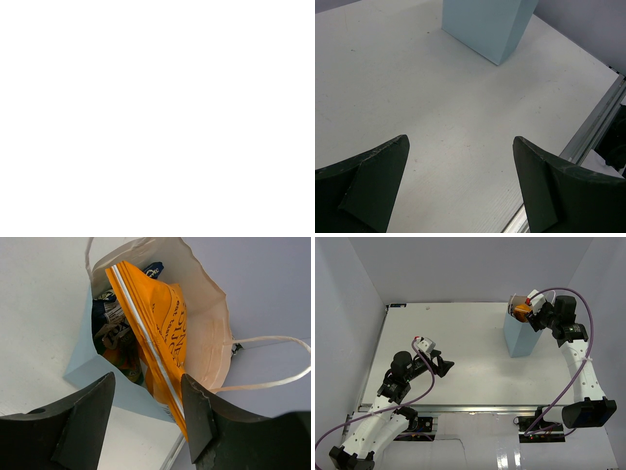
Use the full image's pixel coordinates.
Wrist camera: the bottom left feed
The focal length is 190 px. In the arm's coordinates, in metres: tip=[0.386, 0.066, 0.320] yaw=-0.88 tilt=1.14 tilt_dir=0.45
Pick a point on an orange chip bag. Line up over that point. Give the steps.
Orange chip bag: pixel (157, 329)
Where the gripper would land: (147, 377)
Error right in the image ≈ -0.002 m
Error up in the image ≈ 0.033 m
Image right, in the arm's axes = (cos(yaw), sin(yaw)) = (cos(-0.88), sin(-0.88)) = (0.637, -0.771)
Image up, in the arm's axes = (-sin(yaw), cos(yaw)) = (0.771, 0.637)
Move = error right × image right + error up × image up = -0.002 × (0.637, -0.771) + 0.033 × (0.771, 0.637) = (0.024, 0.023) m
New position = tip + move = (0.386, 0.066) + (0.024, 0.023) = (0.410, 0.089) m
Distance to move = √(0.024² + 0.023²) = 0.033 m
Lined up before the move (within 0.02 m)? 0.033 ≥ 0.02, so no
